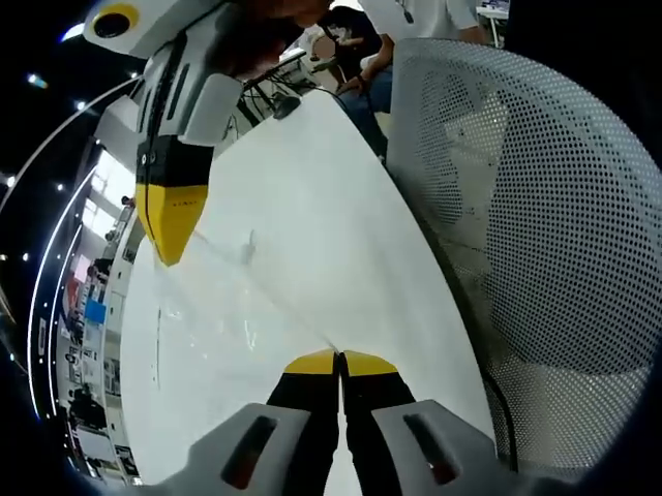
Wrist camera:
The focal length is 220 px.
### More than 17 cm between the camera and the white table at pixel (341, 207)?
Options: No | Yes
Yes

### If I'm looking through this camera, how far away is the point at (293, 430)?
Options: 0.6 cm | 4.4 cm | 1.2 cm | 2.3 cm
4.4 cm

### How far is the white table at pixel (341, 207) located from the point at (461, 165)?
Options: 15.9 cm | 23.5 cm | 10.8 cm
15.9 cm

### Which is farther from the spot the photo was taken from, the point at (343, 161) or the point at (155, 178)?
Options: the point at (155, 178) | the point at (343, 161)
the point at (343, 161)

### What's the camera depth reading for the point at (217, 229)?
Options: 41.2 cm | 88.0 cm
41.2 cm

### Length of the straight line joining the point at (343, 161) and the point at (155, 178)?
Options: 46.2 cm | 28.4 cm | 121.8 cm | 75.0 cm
28.4 cm

